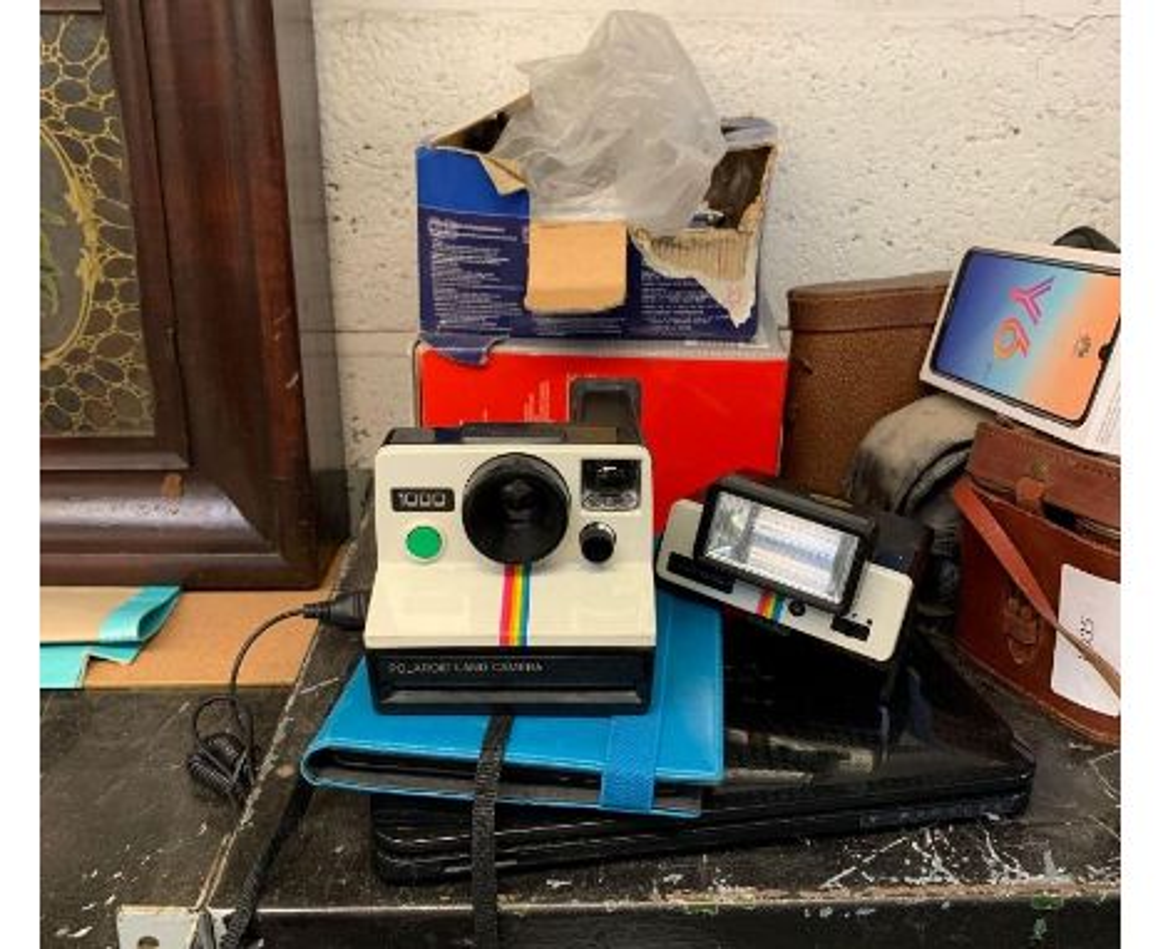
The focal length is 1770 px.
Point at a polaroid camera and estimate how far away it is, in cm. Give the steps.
Position in the image: (515, 565)
Endpoints: (446, 709), (605, 381)
Apparent span = sqrt((605 - 446)^2 + (709 - 381)^2) = 365 px
Actual span ≈ 16.3 cm
Depth = focal length * actual span / apparent span = 1770 * 16.3 / 365 = 79.0 cm
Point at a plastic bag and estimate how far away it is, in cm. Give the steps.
Position in the image: (617, 130)
Endpoints: (533, 212), (689, 60)
Apparent span = sqrt((689 - 533)^2 + (212 - 60)^2) = 218 px
Actual span ≈ 11.8 cm
Depth = focal length * actual span / apparent span = 1770 * 11.8 / 218 = 95.8 cm
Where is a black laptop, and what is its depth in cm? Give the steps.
Position in the image: (774, 768)
Endpoints: (376, 853), (997, 719)
Apparent span = sqrt((997 - 376)^2 + (853 - 719)^2) = 635 px
Actual span ≈ 28.5 cm
Depth = focal length * actual span / apparent span = 1770 * 28.5 / 635 = 79.4 cm
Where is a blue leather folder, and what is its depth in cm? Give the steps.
Position in the image: (550, 741)
Endpoints: (301, 766), (719, 716)
Apparent span = sqrt((719 - 301)^2 + (766 - 716)^2) = 421 px
Actual span ≈ 18.3 cm
Depth = focal length * actual span / apparent span = 1770 * 18.3 / 421 = 76.9 cm
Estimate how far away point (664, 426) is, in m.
0.978
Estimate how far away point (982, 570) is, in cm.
90.9
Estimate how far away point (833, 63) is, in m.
1.078
